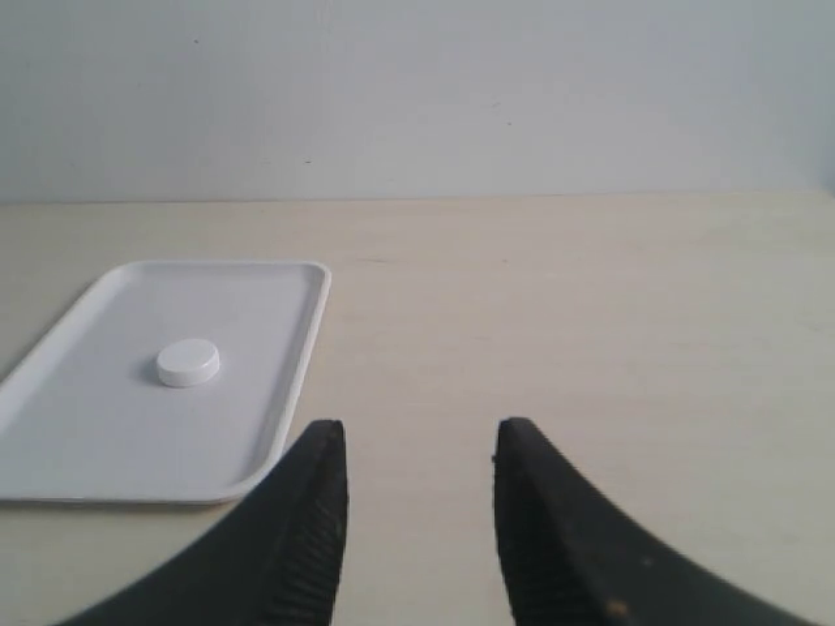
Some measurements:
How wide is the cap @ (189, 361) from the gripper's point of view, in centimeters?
4.0 cm
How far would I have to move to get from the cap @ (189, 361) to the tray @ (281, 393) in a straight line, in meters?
0.069 m
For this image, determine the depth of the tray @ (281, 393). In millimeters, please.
417 mm
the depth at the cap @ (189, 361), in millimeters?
433 mm
